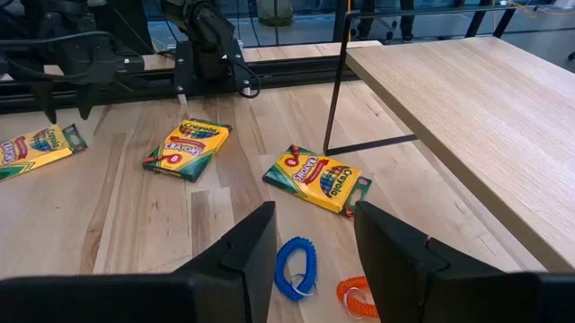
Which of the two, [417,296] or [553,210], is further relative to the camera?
[553,210]

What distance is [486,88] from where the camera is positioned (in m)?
0.250

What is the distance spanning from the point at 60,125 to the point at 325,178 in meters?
0.392

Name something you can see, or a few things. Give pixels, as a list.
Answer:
- orange coil ring (358, 297)

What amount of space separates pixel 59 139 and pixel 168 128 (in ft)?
0.442

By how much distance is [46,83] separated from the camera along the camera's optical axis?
331mm

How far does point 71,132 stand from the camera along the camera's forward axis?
0.403m

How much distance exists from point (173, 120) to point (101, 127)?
100 millimetres

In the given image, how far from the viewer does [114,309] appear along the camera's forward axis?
3.5 centimetres

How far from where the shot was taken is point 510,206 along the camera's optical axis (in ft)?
0.509

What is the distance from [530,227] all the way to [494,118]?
0.102m

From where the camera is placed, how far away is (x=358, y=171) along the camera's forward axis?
14.16 inches

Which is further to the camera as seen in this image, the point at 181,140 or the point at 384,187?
the point at 181,140

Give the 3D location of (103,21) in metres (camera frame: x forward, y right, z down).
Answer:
(0.711, -0.477, -0.349)

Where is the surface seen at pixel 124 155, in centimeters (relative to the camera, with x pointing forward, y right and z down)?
(37.9, -22.6, -1.0)

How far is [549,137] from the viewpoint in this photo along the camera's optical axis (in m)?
0.201

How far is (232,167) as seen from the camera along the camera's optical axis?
1.215 feet

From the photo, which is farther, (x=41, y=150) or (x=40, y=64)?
(x=41, y=150)
